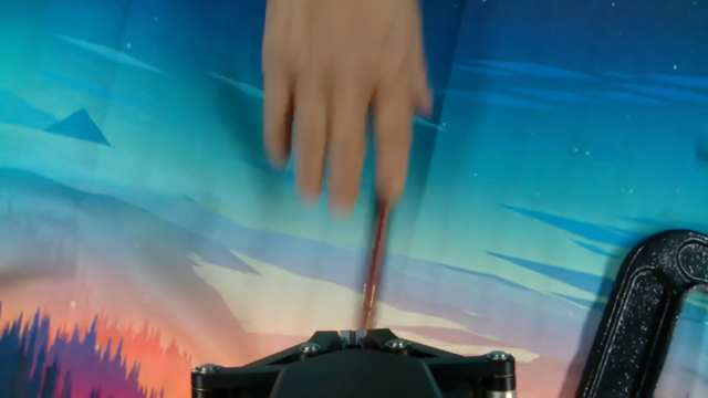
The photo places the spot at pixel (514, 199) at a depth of 35 centimeters.
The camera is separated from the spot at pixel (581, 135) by 35 centimeters.
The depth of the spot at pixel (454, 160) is 34 centimeters.
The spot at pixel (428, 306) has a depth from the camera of 35 centimeters.
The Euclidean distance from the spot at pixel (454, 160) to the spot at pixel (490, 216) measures 5 centimeters.
